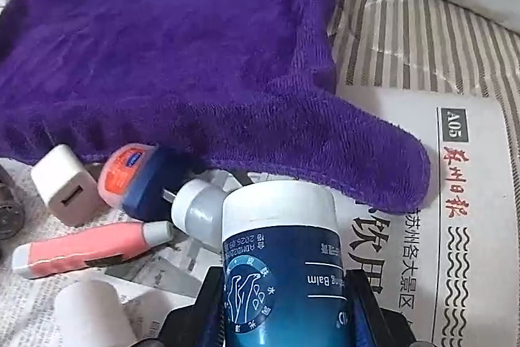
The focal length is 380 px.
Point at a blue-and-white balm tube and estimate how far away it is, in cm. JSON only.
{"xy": [287, 331], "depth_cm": 8.4}
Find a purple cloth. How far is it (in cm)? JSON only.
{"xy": [199, 49], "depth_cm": 22.5}
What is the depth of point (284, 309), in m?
0.087
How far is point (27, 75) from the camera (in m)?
0.248
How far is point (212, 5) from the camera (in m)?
0.257
